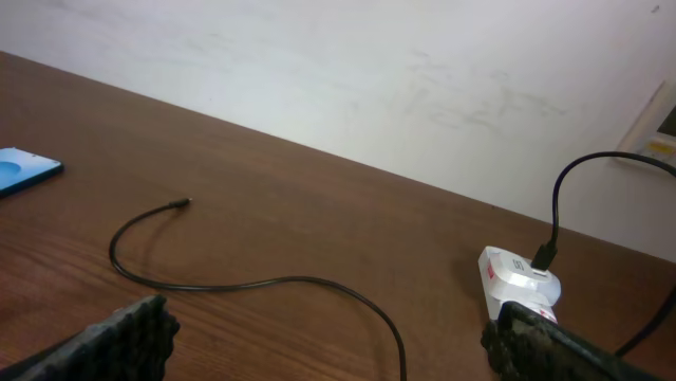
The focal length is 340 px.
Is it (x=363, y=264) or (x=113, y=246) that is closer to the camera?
(x=113, y=246)

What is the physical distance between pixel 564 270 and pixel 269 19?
1.952 ft

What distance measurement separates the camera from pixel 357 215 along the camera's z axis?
1.578 ft

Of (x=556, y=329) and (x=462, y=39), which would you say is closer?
(x=556, y=329)

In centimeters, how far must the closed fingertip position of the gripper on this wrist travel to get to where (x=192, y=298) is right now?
24.1

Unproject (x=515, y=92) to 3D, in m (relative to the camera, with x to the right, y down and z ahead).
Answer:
(0.284, -0.152, 0.534)

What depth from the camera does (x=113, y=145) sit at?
1.583ft

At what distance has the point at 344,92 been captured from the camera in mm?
590

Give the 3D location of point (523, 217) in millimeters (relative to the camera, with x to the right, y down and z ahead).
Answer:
(338, 50, 612)

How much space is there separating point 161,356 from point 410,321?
28.4 cm

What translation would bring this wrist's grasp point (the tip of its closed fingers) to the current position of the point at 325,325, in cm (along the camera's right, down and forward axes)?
(-0.8, 8.6, 21.0)

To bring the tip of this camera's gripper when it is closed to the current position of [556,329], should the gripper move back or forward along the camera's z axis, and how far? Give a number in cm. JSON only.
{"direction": "back", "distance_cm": 2.3}

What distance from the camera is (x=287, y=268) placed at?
1.164 feet

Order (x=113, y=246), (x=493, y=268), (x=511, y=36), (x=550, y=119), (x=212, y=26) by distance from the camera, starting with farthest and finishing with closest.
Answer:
(x=212, y=26)
(x=550, y=119)
(x=511, y=36)
(x=493, y=268)
(x=113, y=246)

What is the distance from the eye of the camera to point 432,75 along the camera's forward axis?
0.549 meters

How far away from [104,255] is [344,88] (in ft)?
1.400

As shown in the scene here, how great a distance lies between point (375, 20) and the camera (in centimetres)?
52.9

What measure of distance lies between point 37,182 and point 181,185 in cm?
14.5

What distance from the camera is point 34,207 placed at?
0.340 metres

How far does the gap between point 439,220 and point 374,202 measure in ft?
0.341

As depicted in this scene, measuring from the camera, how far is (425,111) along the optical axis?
57.6 centimetres

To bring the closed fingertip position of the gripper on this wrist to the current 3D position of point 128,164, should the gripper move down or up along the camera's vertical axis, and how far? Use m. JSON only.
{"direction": "up", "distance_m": 0.068}

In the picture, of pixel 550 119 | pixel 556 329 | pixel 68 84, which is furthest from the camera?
pixel 68 84

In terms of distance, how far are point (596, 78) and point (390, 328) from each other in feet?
1.582

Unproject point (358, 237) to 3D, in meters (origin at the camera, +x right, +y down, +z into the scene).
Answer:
(0.030, 0.061, 0.435)

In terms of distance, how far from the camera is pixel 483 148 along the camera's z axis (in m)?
0.583

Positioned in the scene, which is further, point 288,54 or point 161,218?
point 288,54
